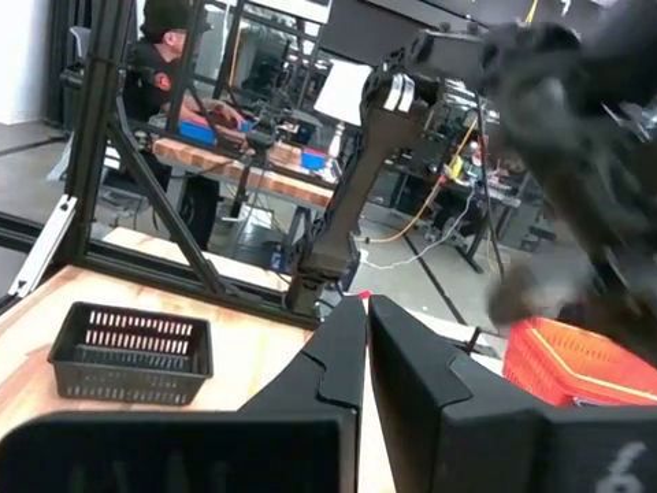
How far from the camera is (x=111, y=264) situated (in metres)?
0.686

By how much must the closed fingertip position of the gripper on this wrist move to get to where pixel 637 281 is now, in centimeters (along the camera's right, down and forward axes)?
(14.2, -0.1, 11.1)

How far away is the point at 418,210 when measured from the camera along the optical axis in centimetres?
458.7

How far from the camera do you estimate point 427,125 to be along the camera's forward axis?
1.895 ft

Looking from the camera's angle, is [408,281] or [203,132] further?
[408,281]

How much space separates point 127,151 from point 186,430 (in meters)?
0.680

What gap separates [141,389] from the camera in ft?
1.503

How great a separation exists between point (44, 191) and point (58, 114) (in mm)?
1572

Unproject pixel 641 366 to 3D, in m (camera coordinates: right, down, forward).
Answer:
(0.331, 0.127, 0.467)

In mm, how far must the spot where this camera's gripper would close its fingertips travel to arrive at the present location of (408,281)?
3654

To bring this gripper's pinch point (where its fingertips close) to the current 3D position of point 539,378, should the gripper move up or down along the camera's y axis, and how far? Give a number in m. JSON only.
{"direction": "down", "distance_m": 0.099}

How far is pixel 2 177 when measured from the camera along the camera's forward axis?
114.91 inches

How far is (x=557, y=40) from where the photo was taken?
11.05 inches

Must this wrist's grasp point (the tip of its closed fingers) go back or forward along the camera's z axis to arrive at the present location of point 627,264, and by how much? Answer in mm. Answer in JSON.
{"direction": "forward", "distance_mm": 112}

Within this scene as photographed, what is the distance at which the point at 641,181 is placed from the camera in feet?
0.737

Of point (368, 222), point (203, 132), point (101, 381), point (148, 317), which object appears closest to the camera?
point (101, 381)

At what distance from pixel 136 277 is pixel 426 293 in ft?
10.104

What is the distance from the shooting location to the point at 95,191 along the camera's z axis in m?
0.647

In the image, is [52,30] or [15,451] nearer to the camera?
[15,451]

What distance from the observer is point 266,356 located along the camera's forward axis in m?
0.624

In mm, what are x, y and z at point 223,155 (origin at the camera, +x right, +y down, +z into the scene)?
(-407, -354, 1747)

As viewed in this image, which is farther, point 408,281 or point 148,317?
point 408,281

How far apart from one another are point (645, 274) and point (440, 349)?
198 mm

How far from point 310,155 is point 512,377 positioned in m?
1.569

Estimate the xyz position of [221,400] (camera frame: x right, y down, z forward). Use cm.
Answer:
(-12.4, 17.7, 51.6)

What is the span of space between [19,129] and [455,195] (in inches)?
158.87

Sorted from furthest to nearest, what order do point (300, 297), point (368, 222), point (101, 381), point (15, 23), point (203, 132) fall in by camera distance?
1. point (368, 222)
2. point (15, 23)
3. point (203, 132)
4. point (300, 297)
5. point (101, 381)
